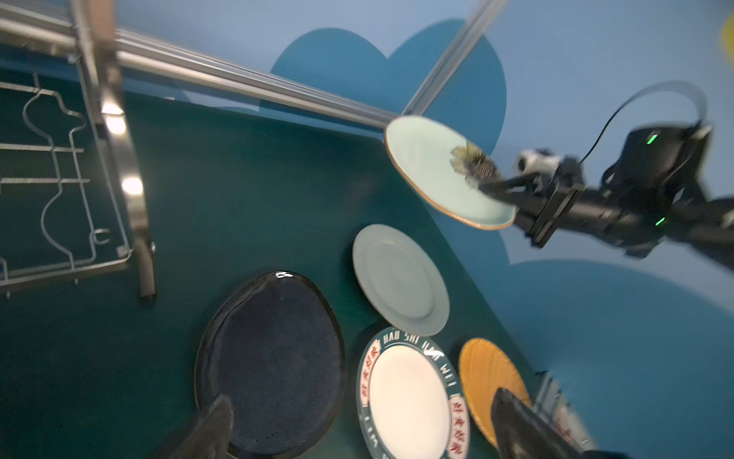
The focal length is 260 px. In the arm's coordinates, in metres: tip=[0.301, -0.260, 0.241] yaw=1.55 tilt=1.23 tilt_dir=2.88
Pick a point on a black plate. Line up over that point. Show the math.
Black plate: pixel (269, 366)
Going straight down, the gripper lands at: (224, 451)
Gap right in the image ≈ 0.022 m
Gap up in the image ≈ 0.072 m
Image right, in the arm's axes = (cos(yaw), sin(yaw)) = (cos(1.55), sin(1.55)) = (0.021, 1.000)
Image up, in the arm's axes = (-sin(yaw), cos(yaw)) = (-1.000, 0.021)
Move = gap right × image right + gap up × image up = 0.022 × (0.021, 1.000) + 0.072 × (-1.000, 0.021) = (-0.072, 0.024) m
Target = tip + move = (0.301, -0.260) + (-0.072, 0.024) = (0.229, -0.236) m
Distance to move = √((-0.072)² + 0.024²) = 0.076 m
Already lined up (within 0.02 m)? 0.076 ≥ 0.02, so no
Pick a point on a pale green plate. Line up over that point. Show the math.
Pale green plate: pixel (428, 166)
Going straight down, the gripper lands at: (224, 451)
Gap right in the image ≈ 0.127 m
Gap up in the image ≈ 0.280 m
Image right, in the arm's axes = (cos(yaw), sin(yaw)) = (cos(1.55), sin(1.55)) = (0.021, 1.000)
Image up, in the arm's axes = (-sin(yaw), cos(yaw)) = (-1.000, 0.021)
Move = gap right × image right + gap up × image up = 0.127 × (0.021, 1.000) + 0.280 × (-1.000, 0.021) = (-0.277, 0.133) m
Target = tip + move = (0.301, -0.260) + (-0.277, 0.133) = (0.024, -0.127) m
Distance to move = √((-0.277)² + 0.133²) = 0.307 m
Already lined up (within 0.02 m)? 0.307 ≥ 0.02, so no
